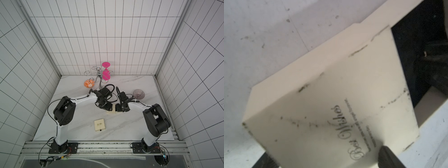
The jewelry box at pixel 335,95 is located 0.05 m from the end effector's fingertips.
